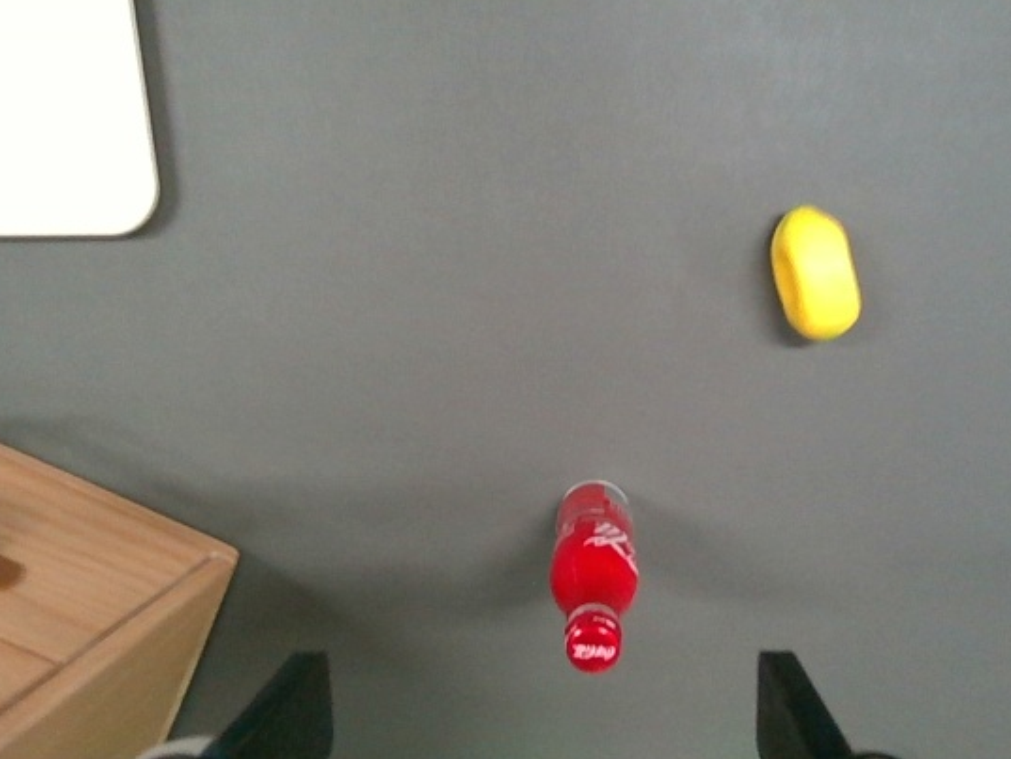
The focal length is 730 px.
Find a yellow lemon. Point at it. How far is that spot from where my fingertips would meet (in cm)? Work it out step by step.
Where the fingertips would meet: pixel (535, 666), depth ≈ 15.5 cm
Yellow lemon: pixel (816, 274), depth ≈ 44.7 cm
Forward = object depth − fingertip depth = 44.7 − 15.5 = 29.2 cm
Right of the fingertips ≈ 15.5 cm
Down from the fingertips ≈ -14.2 cm
Distance = √(forward² + right² + down²) = √(29.2² + 15.5² + (-14.2)²) = 36.0 cm
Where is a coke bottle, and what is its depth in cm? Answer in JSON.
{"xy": [593, 596], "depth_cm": 39.6}
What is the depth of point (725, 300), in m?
0.497
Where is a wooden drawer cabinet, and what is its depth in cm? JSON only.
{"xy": [74, 586], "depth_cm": 42.4}
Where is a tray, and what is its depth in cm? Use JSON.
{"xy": [55, 96], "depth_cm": 46.3}
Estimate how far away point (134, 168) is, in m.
0.473
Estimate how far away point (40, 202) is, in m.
0.478
